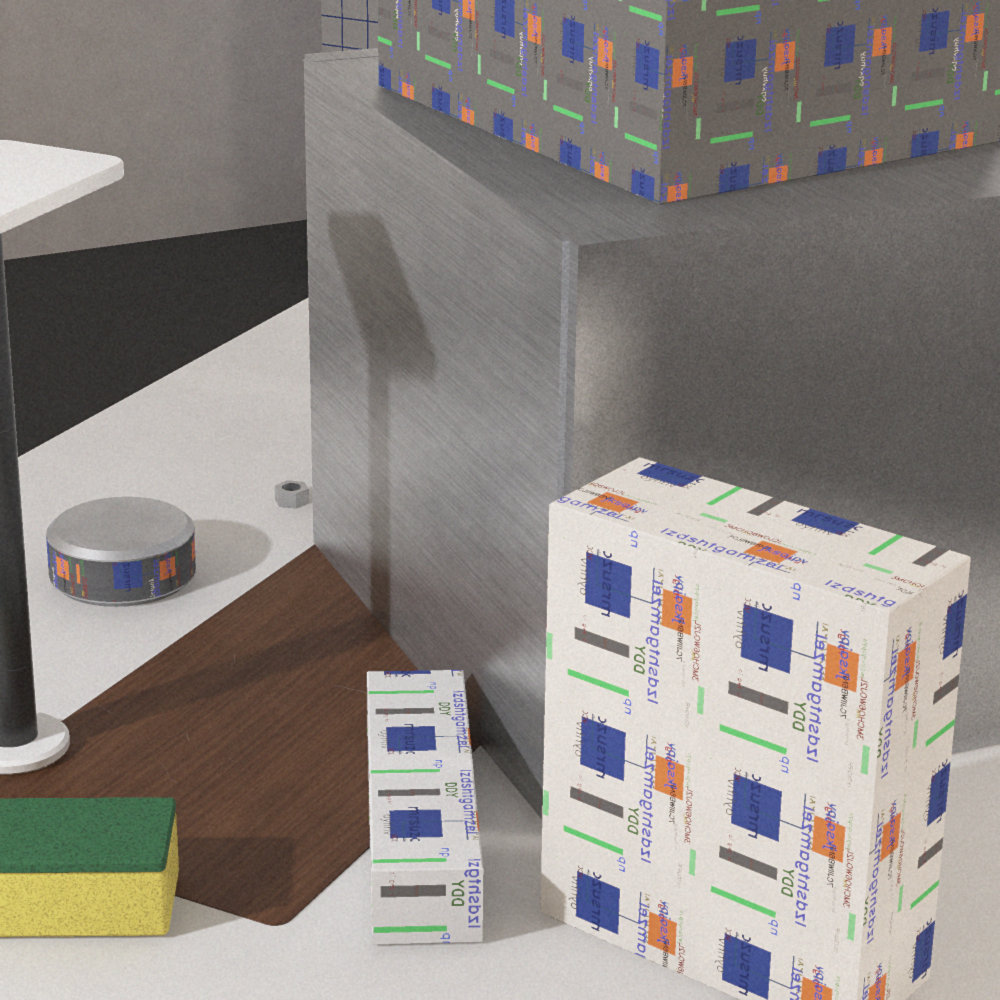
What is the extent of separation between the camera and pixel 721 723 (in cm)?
101.7

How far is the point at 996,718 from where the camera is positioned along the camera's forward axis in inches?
49.62

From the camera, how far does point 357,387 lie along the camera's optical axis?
1.363 m

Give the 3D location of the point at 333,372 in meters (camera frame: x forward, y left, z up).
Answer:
(1.399, 0.095, 0.073)

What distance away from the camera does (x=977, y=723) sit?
1.256m

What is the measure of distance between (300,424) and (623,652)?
2.168 ft

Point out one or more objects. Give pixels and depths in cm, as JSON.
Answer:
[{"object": "box", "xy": [422, 810], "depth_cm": 112.4}, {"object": "nut", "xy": [291, 494], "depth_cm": 153.0}]

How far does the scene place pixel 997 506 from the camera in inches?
47.53

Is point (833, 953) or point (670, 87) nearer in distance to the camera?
point (833, 953)

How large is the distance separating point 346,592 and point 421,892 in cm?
36.3

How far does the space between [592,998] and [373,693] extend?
0.751ft

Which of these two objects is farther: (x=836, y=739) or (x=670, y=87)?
(x=670, y=87)

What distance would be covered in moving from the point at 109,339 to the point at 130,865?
3061 millimetres

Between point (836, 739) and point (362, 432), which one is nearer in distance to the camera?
point (836, 739)

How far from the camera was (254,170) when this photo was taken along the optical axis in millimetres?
4610

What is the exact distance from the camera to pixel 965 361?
3.826 feet

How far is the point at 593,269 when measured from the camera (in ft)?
3.506

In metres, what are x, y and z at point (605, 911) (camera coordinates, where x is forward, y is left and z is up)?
(1.094, -0.047, -0.183)
